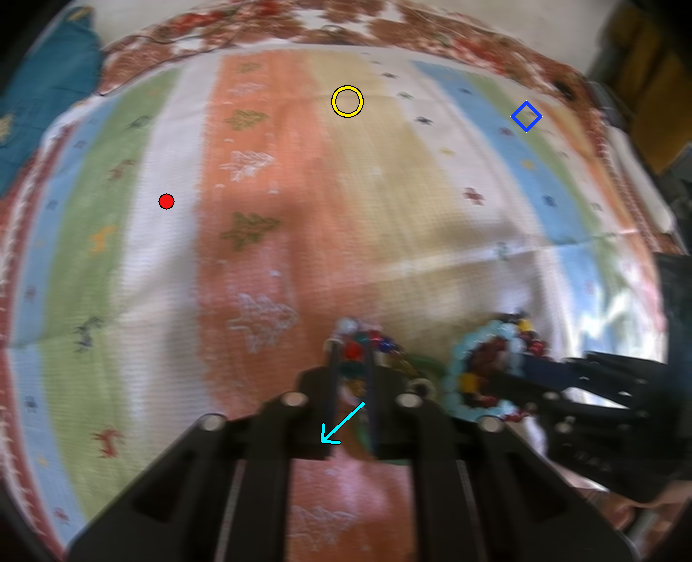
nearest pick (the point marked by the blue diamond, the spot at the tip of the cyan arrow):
The spot at the tip of the cyan arrow.
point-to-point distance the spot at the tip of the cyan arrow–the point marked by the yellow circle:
30.8 cm.
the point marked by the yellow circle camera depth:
24.6 cm.
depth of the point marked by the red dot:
16.9 cm.
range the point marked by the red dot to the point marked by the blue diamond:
58.0 cm.
